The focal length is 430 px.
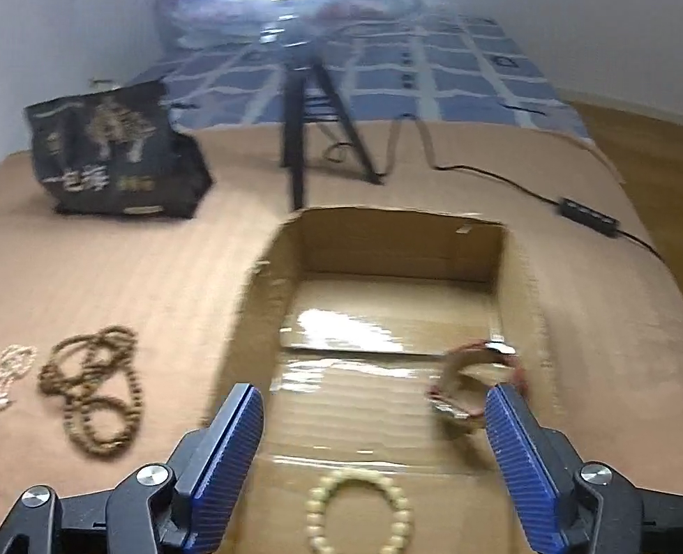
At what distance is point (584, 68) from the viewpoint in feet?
4.429

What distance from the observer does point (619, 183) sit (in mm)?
462

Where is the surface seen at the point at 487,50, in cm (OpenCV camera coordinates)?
(35.6, -57.2, 92.6)

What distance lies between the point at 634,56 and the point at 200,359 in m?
1.842

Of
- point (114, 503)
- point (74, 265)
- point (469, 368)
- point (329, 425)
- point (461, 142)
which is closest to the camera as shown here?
point (114, 503)

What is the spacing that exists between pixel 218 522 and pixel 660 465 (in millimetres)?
287

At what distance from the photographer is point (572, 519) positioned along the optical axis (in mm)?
63

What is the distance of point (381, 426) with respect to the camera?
253 millimetres

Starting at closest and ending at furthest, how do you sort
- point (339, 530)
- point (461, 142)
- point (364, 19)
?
point (339, 530), point (461, 142), point (364, 19)

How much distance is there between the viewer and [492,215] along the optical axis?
0.408 metres

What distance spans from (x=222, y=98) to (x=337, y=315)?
0.564 meters

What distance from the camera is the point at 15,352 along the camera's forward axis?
31.3 centimetres

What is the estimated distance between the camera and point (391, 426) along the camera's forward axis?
253 mm

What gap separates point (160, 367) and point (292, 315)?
0.110 m

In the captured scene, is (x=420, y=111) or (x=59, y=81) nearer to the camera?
(x=420, y=111)

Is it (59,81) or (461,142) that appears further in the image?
(59,81)

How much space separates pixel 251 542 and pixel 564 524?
0.198 metres

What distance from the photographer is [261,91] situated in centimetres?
72.0

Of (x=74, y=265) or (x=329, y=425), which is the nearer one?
(x=329, y=425)

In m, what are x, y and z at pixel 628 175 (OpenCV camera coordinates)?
(0.872, -0.316, 1.073)

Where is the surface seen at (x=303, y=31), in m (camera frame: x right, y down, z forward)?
(-0.037, -0.218, 0.338)

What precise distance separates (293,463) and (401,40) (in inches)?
40.59

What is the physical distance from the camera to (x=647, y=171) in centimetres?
109.0
